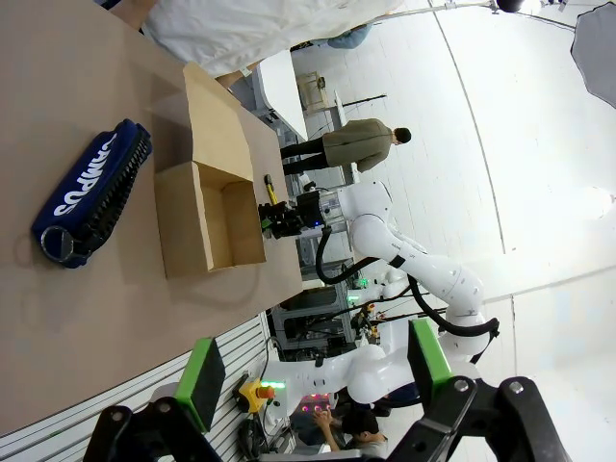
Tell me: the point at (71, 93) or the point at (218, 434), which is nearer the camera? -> point at (71, 93)
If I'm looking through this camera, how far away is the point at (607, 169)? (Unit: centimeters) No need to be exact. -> 315
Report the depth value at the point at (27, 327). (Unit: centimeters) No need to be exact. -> 28
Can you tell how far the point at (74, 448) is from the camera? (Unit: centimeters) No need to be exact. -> 39
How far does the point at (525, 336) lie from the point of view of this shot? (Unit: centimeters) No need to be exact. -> 360
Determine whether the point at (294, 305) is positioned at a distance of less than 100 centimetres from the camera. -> No
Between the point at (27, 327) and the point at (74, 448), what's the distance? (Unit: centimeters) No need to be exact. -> 27
